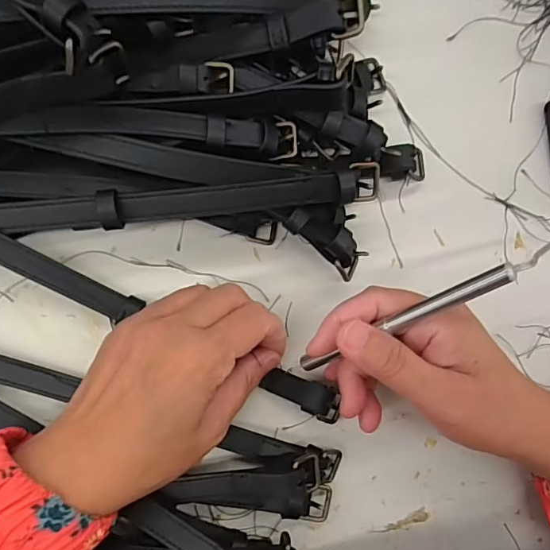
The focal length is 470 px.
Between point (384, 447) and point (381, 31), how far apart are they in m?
0.27

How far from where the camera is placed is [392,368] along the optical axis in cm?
22.0

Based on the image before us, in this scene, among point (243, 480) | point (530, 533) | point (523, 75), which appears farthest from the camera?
point (523, 75)

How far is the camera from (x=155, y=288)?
0.965 feet

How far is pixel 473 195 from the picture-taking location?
1.041ft

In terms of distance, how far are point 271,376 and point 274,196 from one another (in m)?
0.10

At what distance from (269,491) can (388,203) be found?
0.19m

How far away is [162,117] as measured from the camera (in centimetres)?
27.1

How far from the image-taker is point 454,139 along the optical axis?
0.32m

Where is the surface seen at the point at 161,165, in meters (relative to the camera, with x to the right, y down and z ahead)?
(-0.059, -0.057, 0.271)

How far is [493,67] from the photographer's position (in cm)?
33.3

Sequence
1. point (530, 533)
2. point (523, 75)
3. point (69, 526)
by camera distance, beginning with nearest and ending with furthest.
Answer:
point (69, 526), point (530, 533), point (523, 75)

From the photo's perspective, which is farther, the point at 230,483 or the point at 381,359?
the point at 230,483

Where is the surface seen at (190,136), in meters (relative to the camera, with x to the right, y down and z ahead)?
(-0.044, -0.072, 0.271)

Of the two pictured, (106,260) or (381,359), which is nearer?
(381,359)

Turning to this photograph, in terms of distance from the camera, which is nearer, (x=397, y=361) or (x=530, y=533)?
(x=397, y=361)

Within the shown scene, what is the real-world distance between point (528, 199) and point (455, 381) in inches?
6.52

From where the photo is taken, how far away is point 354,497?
279 millimetres

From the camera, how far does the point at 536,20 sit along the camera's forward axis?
0.33m

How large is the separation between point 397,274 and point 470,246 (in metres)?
0.06

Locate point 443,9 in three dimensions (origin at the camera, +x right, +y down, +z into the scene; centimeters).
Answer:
(11.6, -17.7, 33.6)

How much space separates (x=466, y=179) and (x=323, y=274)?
0.12 meters

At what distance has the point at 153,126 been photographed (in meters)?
0.27
